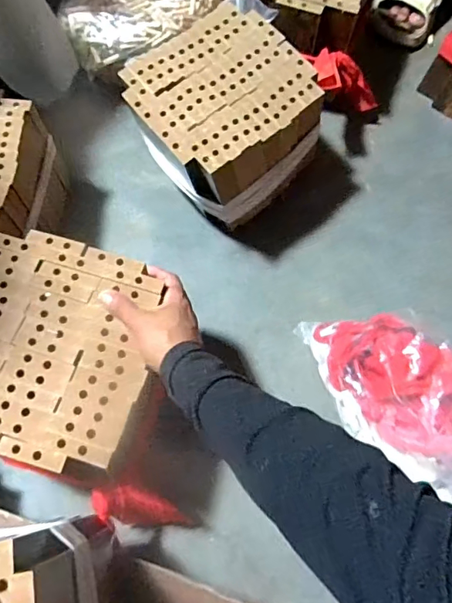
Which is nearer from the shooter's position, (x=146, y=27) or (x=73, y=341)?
(x=73, y=341)

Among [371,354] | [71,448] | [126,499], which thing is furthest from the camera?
[371,354]

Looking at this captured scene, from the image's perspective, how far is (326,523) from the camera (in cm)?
32.3

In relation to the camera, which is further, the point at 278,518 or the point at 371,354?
the point at 371,354

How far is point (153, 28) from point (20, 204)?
1.177 feet

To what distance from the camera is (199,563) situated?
586 millimetres

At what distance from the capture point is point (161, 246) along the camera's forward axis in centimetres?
70.7

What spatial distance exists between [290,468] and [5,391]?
270mm

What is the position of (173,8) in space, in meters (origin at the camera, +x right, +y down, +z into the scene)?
(-0.084, -0.466, 0.728)

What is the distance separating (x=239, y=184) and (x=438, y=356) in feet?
1.002

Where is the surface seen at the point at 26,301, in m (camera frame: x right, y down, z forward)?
(-0.200, -0.001, 0.476)

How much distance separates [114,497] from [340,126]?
64.1 centimetres

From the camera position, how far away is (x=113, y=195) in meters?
0.723

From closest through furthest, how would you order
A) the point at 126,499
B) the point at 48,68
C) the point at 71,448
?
the point at 71,448 < the point at 126,499 < the point at 48,68

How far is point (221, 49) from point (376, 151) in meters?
0.320

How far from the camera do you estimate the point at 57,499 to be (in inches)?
23.97

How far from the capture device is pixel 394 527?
29.5 cm

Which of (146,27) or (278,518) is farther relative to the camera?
(146,27)

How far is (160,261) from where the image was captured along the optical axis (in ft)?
2.299

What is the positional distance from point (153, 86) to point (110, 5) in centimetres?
25.3

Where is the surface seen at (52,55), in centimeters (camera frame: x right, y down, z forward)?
(-26.3, -37.3, 69.3)

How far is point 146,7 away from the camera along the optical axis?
0.722 meters

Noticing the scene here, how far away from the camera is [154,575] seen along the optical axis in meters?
0.476
